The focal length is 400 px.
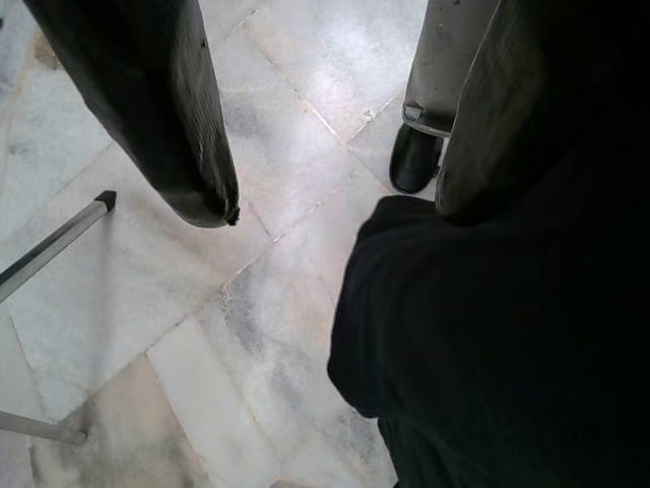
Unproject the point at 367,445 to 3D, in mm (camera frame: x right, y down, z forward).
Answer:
(72, 322, 652)

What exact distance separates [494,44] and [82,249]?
78.5 cm

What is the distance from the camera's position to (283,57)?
667 millimetres

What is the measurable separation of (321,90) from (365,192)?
180mm

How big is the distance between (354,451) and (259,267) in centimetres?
33.8

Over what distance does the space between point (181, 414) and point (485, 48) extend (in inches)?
29.75

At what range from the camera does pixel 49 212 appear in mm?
724

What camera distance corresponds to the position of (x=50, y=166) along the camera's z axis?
725 millimetres

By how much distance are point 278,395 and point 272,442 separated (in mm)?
80

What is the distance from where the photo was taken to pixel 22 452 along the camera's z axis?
747 mm

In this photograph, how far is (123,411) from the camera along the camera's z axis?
2.342 ft

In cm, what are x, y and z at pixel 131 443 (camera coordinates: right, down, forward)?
(-33.9, 35.0, 71.4)

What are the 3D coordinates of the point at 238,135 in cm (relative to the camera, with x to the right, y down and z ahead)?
(-14.1, -18.4, 67.4)

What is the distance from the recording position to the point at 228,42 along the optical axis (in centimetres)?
68.1

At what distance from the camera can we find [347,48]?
2.140 ft

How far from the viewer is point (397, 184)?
62.8cm

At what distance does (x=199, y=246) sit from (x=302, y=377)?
0.278 meters

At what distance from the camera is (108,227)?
0.706 m
